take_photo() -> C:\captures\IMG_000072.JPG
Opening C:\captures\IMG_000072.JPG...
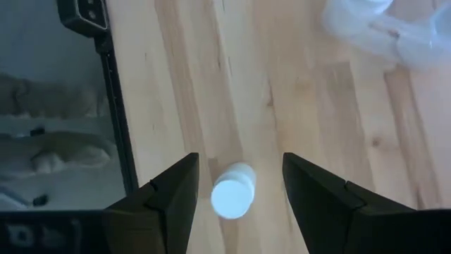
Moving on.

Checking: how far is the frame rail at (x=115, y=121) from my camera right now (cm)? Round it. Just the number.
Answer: 30
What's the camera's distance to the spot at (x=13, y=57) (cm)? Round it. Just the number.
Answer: 109
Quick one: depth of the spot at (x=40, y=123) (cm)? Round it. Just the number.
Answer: 105
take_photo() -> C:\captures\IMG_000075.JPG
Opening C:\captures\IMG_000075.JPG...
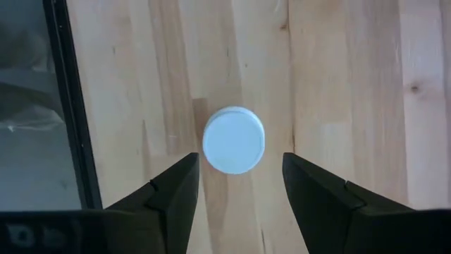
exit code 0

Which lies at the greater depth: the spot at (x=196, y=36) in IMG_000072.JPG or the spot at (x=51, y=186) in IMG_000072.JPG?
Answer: spot at (x=51, y=186) in IMG_000072.JPG
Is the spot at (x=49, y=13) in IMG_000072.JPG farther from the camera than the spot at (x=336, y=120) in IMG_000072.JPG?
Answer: Yes.
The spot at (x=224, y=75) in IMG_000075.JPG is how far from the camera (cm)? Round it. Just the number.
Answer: 19
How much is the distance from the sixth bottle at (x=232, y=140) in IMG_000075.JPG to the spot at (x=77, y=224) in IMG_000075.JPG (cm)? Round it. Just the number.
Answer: 10
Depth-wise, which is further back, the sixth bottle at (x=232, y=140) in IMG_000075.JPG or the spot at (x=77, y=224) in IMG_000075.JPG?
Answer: sixth bottle at (x=232, y=140) in IMG_000075.JPG
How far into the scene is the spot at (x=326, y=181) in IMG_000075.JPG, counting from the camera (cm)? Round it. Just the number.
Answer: 8
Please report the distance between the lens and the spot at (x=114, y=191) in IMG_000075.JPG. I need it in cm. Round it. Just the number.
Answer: 21
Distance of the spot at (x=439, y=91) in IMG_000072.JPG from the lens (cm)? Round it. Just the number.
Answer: 23
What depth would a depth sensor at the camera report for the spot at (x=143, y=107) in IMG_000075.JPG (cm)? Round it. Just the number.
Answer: 20
